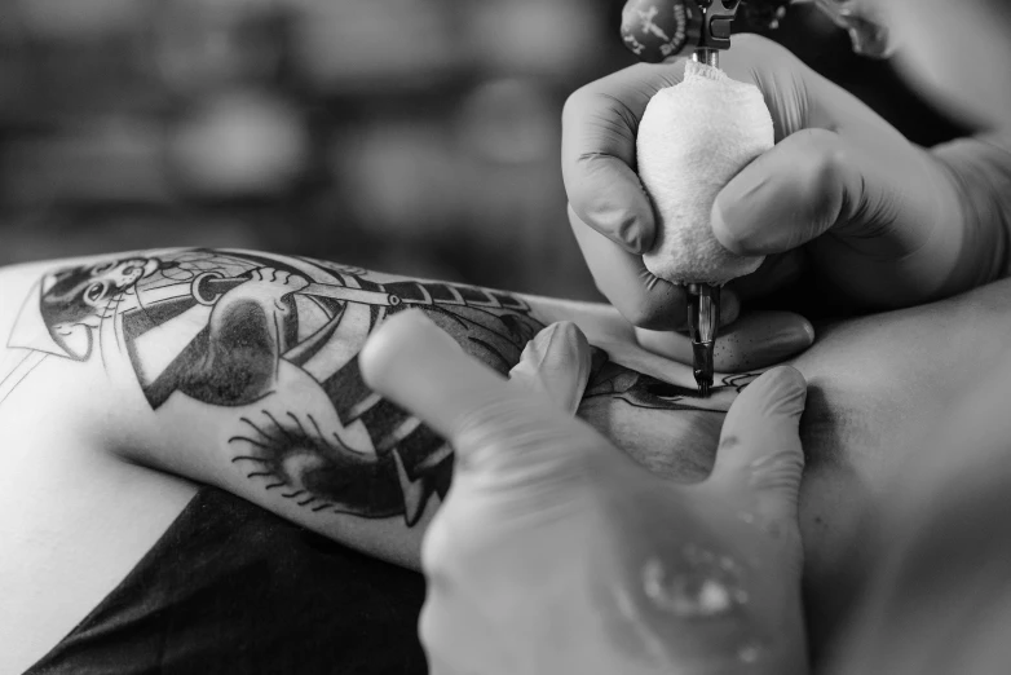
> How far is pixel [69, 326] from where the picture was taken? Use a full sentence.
From the viewpoint of this photo, pixel [69, 326] is 421 mm away.
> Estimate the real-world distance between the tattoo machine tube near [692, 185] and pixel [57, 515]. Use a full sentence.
The segment joining the tattoo machine tube near [692, 185] and pixel [57, 515] has a length of 239 mm.
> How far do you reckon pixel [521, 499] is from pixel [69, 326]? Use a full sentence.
In the real scene, pixel [521, 499] and pixel [69, 326] are separated by 199 mm, point to point.
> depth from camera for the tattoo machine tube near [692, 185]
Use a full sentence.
In this image, the depth of the tattoo machine tube near [692, 185] is roughly 366 mm.
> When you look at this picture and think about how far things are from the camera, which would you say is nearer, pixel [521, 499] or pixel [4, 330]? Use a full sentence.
In the comparison between pixel [521, 499] and pixel [4, 330], the closer to the camera is pixel [521, 499].
